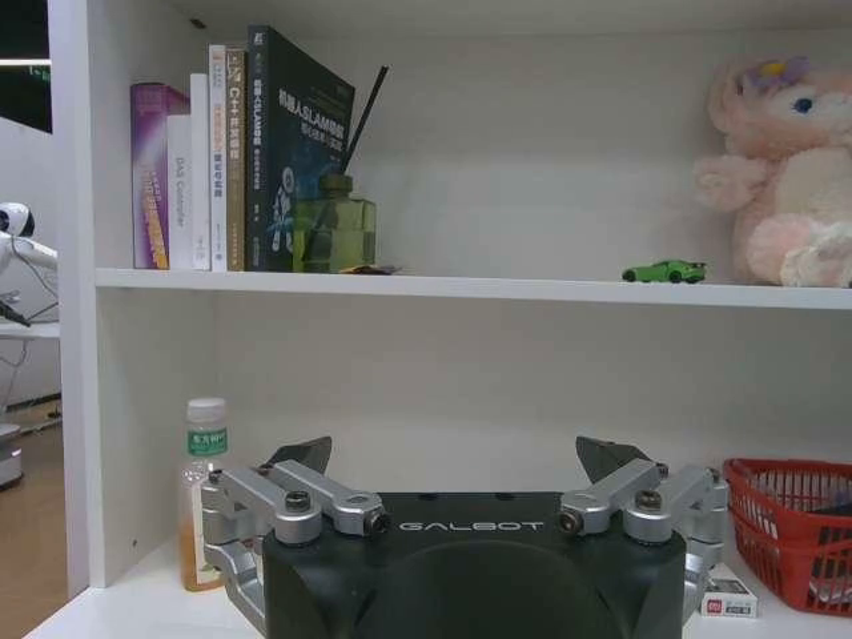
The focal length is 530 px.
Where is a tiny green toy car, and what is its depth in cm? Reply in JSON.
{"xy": [672, 272], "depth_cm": 52.3}
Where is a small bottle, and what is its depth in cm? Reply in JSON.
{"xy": [205, 412], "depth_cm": 55.9}
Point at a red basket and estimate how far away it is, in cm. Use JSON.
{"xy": [796, 546], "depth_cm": 54.3}
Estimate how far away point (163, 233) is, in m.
0.581
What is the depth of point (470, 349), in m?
0.734
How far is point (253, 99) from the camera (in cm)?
54.9
